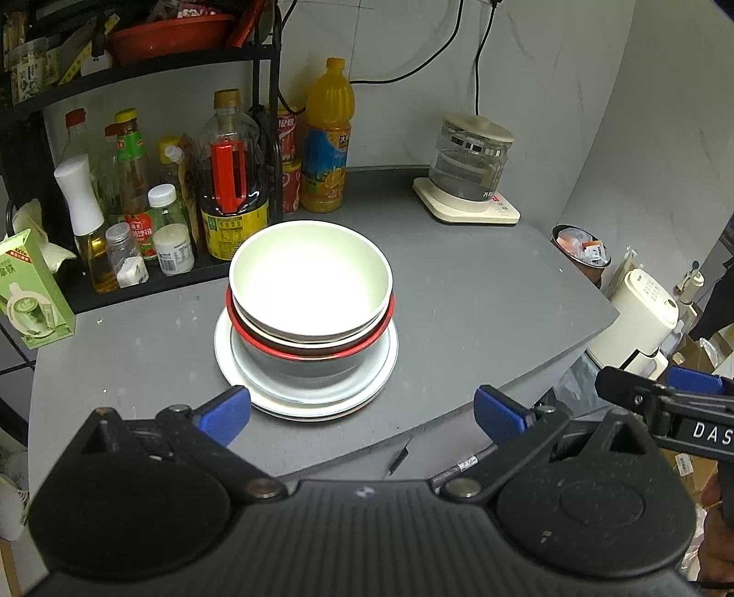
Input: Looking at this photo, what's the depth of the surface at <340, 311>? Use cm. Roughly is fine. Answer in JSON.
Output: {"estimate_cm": 31}
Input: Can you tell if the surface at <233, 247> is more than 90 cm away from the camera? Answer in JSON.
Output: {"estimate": false}
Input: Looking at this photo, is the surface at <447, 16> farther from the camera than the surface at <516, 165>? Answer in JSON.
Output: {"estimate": false}
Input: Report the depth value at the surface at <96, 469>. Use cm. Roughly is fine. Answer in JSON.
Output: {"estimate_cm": 5}
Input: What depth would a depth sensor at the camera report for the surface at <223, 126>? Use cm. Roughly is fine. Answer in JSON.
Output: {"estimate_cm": 34}
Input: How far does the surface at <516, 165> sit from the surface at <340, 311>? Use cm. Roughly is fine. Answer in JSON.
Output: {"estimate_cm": 82}
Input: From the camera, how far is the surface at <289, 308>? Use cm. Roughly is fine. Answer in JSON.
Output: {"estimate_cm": 32}
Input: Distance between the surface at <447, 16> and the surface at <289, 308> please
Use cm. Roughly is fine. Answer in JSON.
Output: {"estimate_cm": 63}
